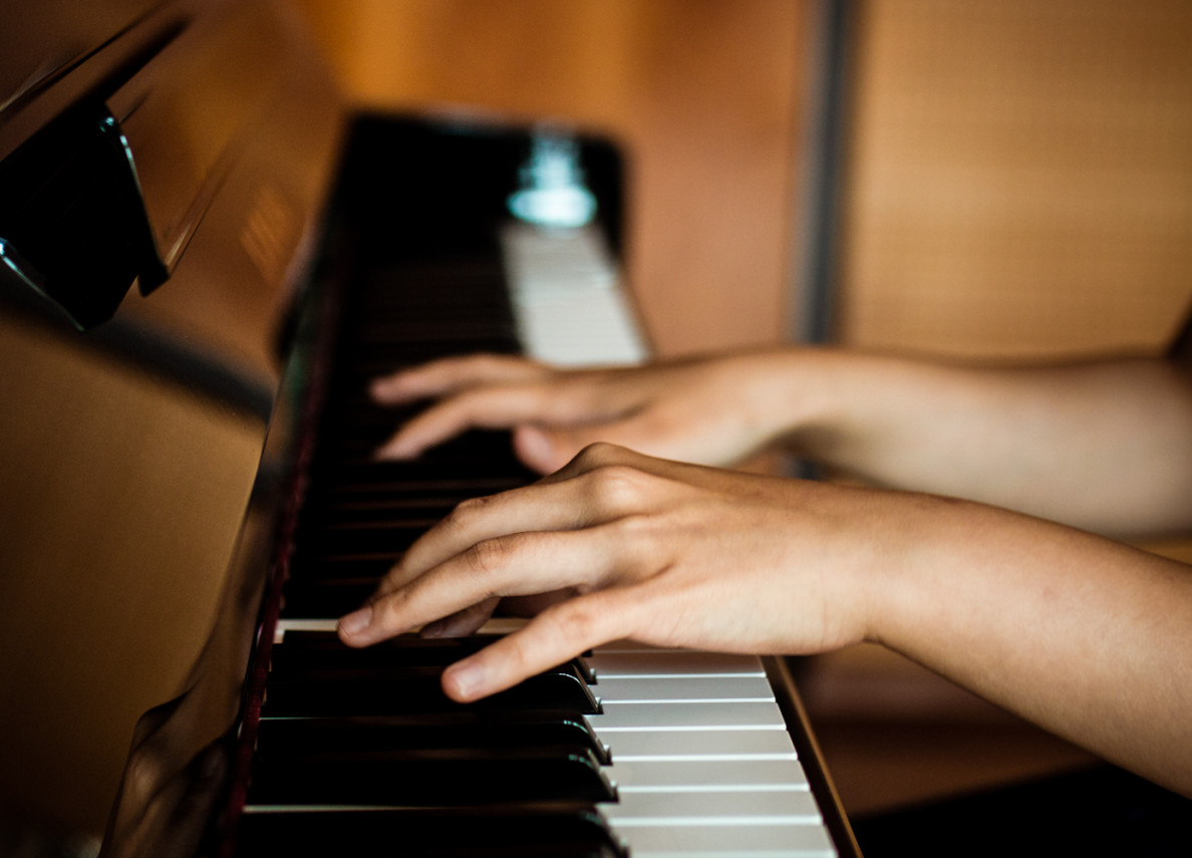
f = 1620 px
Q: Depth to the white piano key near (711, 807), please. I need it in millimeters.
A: 406
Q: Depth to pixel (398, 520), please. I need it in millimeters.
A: 528
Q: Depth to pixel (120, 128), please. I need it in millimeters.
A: 461
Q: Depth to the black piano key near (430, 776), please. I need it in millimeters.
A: 403
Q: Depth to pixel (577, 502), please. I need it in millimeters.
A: 459
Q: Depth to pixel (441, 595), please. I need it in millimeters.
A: 438
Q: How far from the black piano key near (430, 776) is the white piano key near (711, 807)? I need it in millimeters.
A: 71
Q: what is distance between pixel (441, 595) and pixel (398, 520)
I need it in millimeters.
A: 94
